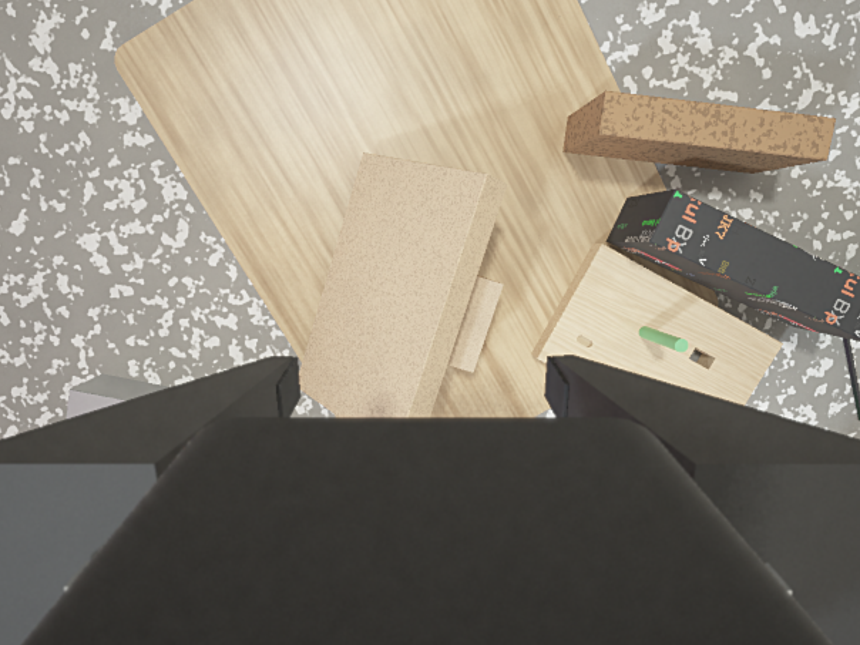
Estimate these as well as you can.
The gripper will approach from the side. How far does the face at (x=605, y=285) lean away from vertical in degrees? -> 90
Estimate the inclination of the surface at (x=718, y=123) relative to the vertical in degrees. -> 90
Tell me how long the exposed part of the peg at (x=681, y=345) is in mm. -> 50
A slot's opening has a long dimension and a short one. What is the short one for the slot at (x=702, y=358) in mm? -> 10
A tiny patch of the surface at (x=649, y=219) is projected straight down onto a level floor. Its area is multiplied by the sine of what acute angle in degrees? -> 0
